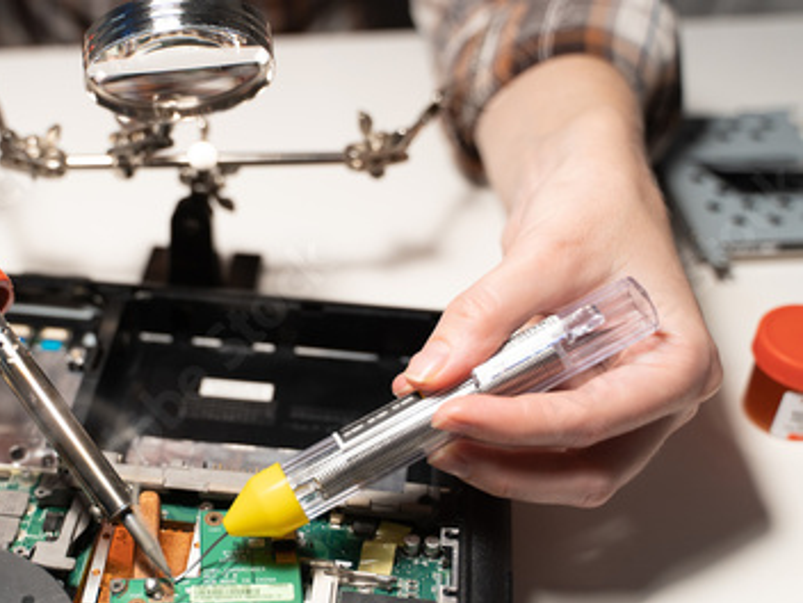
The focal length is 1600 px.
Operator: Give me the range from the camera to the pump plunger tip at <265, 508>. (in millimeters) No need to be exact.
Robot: 473 millimeters
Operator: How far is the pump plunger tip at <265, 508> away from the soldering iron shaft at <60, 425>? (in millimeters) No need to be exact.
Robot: 67 millimeters
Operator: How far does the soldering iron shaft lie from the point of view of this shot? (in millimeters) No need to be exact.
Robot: 482 millimeters
